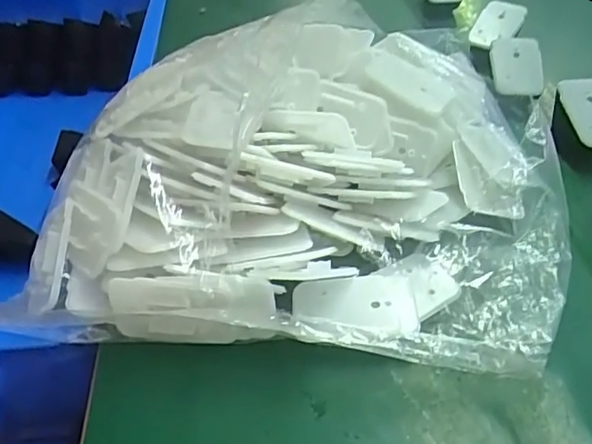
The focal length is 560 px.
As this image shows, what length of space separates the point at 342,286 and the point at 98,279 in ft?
0.456

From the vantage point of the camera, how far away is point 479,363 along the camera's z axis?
27.2 cm

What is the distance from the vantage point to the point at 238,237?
13.19 inches

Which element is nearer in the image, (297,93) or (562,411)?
(562,411)

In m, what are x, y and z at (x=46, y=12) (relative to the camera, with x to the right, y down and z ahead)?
(-0.304, -0.256, 0.690)

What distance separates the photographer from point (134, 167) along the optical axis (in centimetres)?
33.3

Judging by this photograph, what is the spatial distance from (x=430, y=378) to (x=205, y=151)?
0.601 feet

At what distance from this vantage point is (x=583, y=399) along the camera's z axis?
0.894ft

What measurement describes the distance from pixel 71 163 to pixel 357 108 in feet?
0.647

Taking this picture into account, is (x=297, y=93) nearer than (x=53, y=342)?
No

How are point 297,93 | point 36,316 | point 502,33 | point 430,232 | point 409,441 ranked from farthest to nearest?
point 502,33
point 297,93
point 430,232
point 36,316
point 409,441

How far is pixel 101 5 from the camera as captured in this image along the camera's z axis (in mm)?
696

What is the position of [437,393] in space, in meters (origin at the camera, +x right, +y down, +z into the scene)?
(0.073, 0.088, 0.285)

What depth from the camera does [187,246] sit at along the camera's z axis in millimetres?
305

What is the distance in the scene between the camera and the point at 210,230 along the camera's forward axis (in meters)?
0.330

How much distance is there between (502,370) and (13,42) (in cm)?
70.3

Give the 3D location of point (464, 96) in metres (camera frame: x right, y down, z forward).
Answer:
(0.123, -0.091, 0.407)

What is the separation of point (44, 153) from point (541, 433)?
57.5cm

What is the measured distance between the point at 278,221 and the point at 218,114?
0.082m

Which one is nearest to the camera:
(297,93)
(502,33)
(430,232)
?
(430,232)

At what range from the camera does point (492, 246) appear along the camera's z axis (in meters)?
0.308

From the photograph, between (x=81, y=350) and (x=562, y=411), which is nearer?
(x=562, y=411)

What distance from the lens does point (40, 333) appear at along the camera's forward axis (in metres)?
0.310
